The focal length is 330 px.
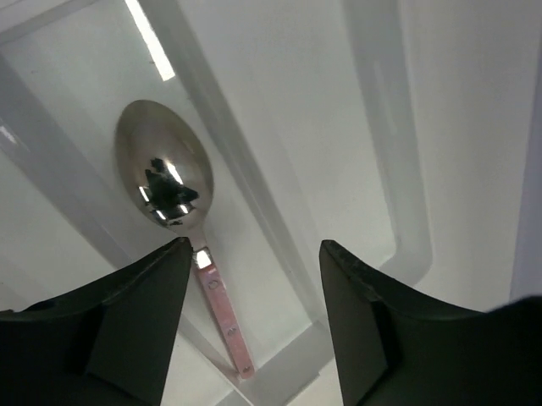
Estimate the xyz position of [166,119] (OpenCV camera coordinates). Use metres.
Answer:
(-0.048, -0.042, 0.155)

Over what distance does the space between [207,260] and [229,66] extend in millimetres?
108

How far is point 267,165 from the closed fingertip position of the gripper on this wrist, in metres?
0.065

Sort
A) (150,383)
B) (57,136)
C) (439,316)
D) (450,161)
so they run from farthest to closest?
1. (450,161)
2. (57,136)
3. (150,383)
4. (439,316)

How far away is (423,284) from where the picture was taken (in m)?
0.356

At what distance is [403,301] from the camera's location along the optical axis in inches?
3.06

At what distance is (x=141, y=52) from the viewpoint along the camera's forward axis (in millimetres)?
145

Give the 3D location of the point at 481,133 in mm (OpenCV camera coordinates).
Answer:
(200, -70, 305)

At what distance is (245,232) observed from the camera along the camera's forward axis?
208mm

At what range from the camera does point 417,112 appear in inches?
9.86

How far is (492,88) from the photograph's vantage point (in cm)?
28.8

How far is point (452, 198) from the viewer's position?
322 millimetres

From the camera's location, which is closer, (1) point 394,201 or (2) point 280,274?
(2) point 280,274

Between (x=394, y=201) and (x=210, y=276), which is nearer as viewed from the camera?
(x=210, y=276)

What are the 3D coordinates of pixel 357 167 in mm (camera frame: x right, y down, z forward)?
(64, -30, 236)

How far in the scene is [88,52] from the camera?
13.7cm

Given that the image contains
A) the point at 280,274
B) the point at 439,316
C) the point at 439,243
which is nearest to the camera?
the point at 439,316

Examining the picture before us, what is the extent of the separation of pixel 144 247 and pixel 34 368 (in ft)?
0.415

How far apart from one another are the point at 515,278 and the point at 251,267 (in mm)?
484

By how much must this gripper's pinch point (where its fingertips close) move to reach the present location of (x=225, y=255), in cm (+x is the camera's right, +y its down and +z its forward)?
(-2.1, 1.3, 5.8)

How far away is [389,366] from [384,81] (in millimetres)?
186

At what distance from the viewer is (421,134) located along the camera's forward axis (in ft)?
0.862

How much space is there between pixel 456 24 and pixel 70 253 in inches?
11.55

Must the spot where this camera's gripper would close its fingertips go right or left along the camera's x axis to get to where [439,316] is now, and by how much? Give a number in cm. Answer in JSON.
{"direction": "right", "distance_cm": 3.8}

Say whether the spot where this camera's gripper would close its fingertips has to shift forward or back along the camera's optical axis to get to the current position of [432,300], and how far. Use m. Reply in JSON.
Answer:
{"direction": "back", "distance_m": 0.070}

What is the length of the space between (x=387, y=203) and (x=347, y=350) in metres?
0.184
